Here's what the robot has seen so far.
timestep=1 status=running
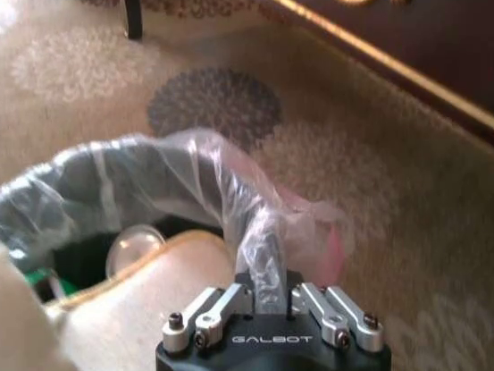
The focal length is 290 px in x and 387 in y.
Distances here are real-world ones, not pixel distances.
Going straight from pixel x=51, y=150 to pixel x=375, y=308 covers 72 cm.
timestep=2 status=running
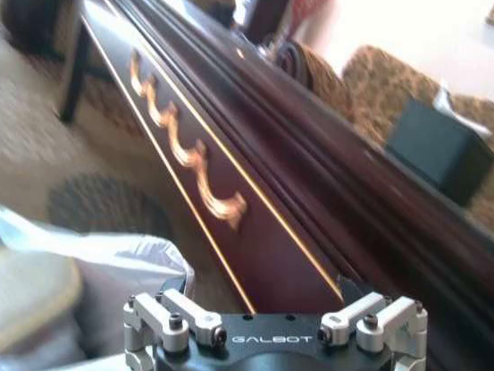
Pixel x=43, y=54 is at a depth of 139 cm.
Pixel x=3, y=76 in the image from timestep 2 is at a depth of 110 cm.
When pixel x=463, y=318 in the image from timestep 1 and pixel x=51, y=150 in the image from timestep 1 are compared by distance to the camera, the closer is pixel x=463, y=318 in the image from timestep 1.
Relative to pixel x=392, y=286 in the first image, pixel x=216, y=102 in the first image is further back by 31 cm.
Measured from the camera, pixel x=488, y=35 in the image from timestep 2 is 184 cm away.
